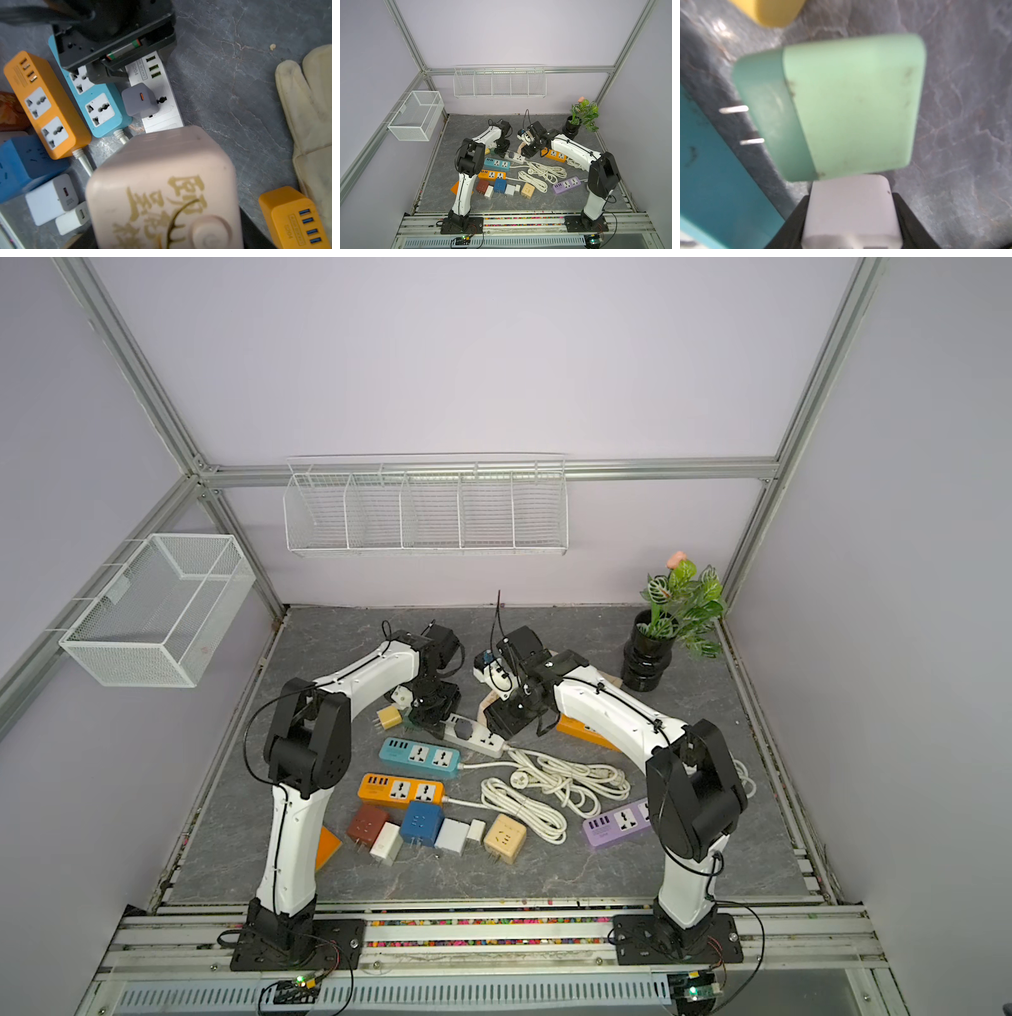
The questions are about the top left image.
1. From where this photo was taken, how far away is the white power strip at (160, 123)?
That's 18.3 cm.
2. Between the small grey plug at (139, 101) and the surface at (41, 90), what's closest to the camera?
Going with the small grey plug at (139, 101).
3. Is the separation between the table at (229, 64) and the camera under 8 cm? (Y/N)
N
